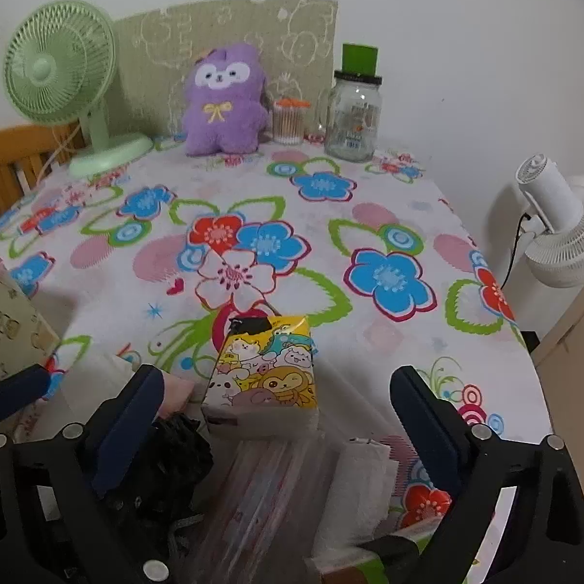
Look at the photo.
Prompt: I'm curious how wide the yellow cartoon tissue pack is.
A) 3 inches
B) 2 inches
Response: B

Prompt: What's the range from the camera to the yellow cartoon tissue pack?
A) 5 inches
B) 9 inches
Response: A

